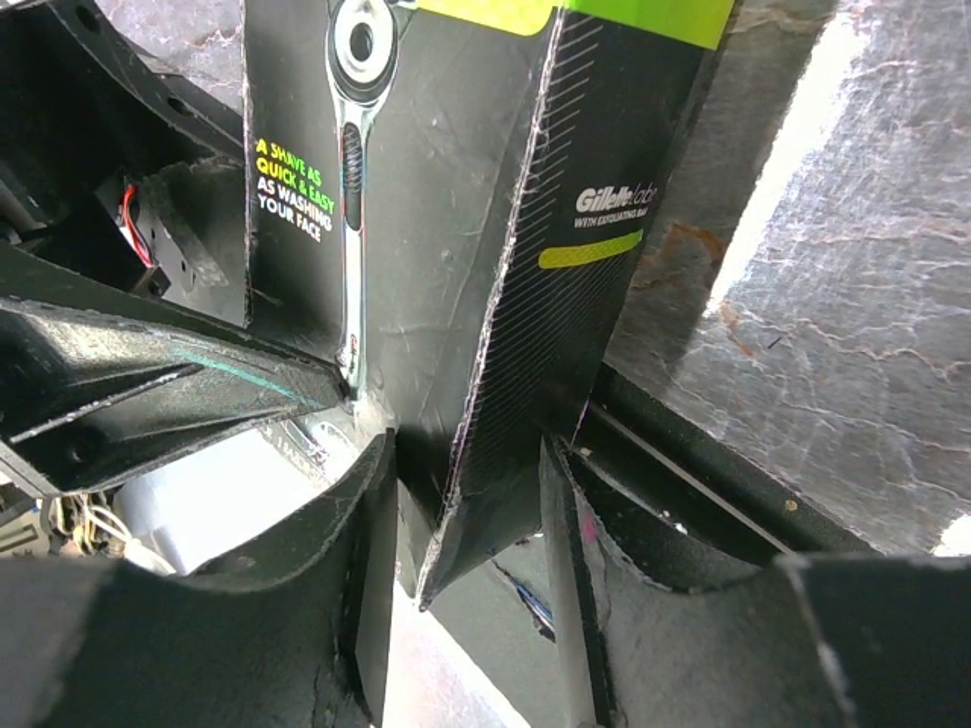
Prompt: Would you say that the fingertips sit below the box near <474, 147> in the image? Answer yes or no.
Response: Yes.

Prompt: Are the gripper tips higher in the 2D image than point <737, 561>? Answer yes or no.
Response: Yes.

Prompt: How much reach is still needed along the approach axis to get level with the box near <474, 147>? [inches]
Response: Roughly 0.5 in ahead of the tips.

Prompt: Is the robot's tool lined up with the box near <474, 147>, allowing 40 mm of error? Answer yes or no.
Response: no

